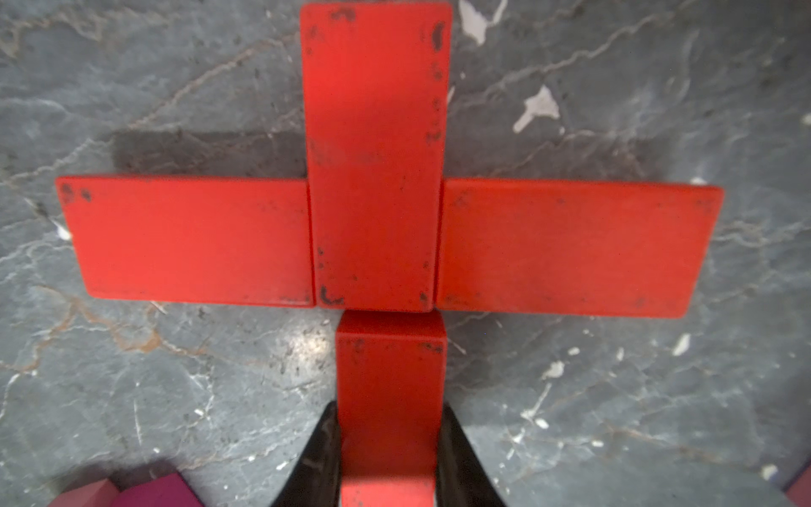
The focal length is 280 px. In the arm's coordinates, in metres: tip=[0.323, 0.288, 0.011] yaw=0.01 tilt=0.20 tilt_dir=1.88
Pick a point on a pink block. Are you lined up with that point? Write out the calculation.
Pink block: at (161, 488)
Where the gripper would land: (392, 416)
Error right in the image ≈ -0.089 m
Error up in the image ≈ -0.037 m
Image right, in the arm's axes = (cos(yaw), sin(yaw)) = (cos(0.01), sin(0.01)) = (1.000, 0.010)
Image up, in the arm's axes = (-sin(yaw), cos(yaw)) = (-0.010, 1.000)
Move = error right × image right + error up × image up = -0.089 × (1.000, 0.010) + (-0.037) × (-0.010, 1.000) = (-0.089, -0.038) m
Goal = tip + move = (0.323, 0.288) + (-0.089, -0.038) = (0.234, 0.250) m
Length of the move = √((-0.089)² + (-0.038)²) = 0.097 m
Lined up (within 0.02 m)? 0.097 ≥ 0.02, so no
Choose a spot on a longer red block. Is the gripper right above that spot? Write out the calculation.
Longer red block: at (190, 240)
Where the gripper would land: (392, 416)
Error right in the image ≈ -0.049 m
Error up in the image ≈ 0.057 m
Image right, in the arm's axes = (cos(yaw), sin(yaw)) = (cos(0.01), sin(0.01)) = (1.000, 0.010)
Image up, in the arm's axes = (-sin(yaw), cos(yaw)) = (-0.010, 1.000)
Move = error right × image right + error up × image up = -0.049 × (1.000, 0.010) + 0.057 × (-0.010, 1.000) = (-0.050, 0.057) m
Goal = tip + move = (0.323, 0.288) + (-0.050, 0.057) = (0.273, 0.345) m
Length of the move = √((-0.050)² + 0.057²) = 0.076 m
Lined up (within 0.02 m)? 0.076 ≥ 0.02, so no
